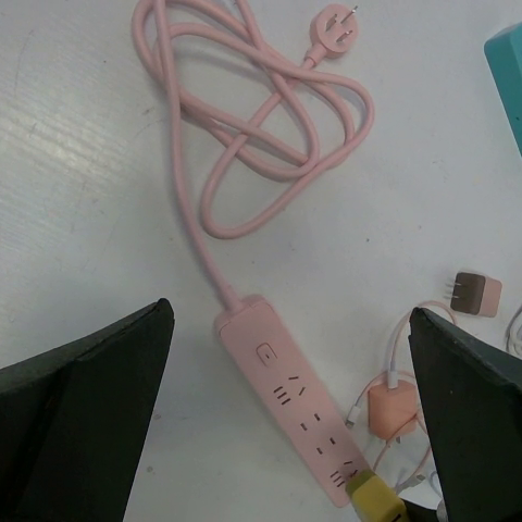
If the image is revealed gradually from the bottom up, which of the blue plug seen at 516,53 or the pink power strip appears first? the pink power strip
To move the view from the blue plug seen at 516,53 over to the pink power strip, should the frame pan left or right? left
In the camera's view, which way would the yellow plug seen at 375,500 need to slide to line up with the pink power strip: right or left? left
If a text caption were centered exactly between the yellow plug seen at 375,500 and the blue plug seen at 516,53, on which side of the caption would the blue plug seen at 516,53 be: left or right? right
